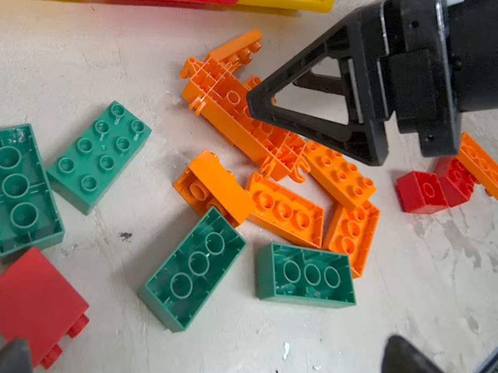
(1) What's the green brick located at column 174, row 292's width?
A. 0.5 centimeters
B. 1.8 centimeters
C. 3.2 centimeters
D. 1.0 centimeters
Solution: C
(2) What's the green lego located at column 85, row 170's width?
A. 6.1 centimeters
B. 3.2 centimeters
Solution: B
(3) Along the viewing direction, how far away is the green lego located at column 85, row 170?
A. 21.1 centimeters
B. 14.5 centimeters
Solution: A
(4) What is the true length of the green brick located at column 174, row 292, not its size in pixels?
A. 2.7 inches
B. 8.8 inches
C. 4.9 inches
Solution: A
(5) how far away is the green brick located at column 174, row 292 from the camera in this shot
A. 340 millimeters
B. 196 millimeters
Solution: B
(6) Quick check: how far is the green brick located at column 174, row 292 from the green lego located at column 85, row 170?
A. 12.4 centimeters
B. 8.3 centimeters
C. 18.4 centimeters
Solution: B
